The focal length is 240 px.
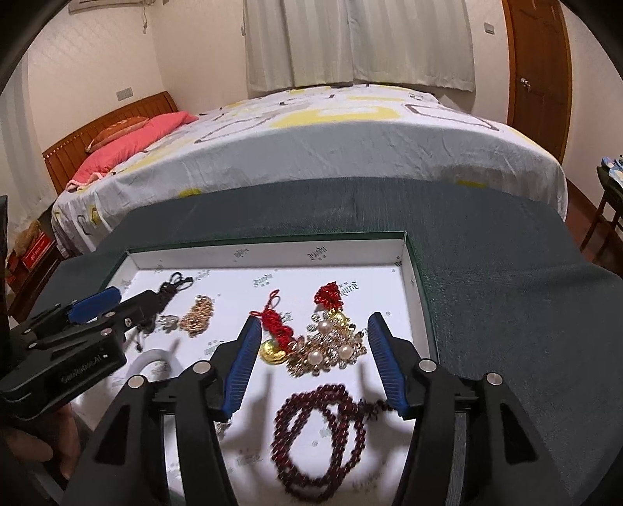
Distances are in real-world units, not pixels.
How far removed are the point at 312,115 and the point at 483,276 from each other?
45.3 centimetres

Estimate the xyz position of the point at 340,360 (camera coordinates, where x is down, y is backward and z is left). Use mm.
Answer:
(66, -150, -17)

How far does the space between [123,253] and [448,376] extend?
1.123ft

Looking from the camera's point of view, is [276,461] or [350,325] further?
[350,325]

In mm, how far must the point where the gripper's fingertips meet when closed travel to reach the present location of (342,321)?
42

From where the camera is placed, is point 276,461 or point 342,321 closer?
point 276,461

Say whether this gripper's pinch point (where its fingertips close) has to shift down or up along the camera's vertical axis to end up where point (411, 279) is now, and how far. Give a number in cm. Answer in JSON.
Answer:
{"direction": "up", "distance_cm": 2.3}

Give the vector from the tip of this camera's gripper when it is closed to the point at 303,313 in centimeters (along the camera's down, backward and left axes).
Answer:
(0.5, -5.5, 0.9)

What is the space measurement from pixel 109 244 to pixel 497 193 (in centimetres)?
73.8

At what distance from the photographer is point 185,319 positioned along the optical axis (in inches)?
7.48

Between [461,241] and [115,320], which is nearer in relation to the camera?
[115,320]

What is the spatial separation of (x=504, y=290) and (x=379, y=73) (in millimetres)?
1665

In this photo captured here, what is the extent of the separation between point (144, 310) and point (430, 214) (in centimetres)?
31.6

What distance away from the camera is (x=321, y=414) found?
12.6cm

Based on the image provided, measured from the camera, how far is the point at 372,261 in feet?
0.68

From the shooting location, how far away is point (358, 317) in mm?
174

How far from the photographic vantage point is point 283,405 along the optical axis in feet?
0.41

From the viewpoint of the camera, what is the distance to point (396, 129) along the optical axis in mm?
332

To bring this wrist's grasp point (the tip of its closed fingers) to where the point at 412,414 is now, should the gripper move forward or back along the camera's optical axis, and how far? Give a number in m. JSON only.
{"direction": "back", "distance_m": 0.068}

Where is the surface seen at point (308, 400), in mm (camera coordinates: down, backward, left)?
(84, -127, 4)

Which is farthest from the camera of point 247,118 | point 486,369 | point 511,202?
point 247,118

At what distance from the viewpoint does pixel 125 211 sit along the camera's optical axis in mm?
541

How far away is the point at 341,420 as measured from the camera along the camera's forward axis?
11.8 centimetres

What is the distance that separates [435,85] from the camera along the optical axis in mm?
1144

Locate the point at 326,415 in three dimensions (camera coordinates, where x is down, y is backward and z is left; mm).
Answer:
(94, -124, -7)

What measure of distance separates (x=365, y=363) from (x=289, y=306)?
0.08 m

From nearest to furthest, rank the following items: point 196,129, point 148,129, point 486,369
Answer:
point 486,369 → point 196,129 → point 148,129
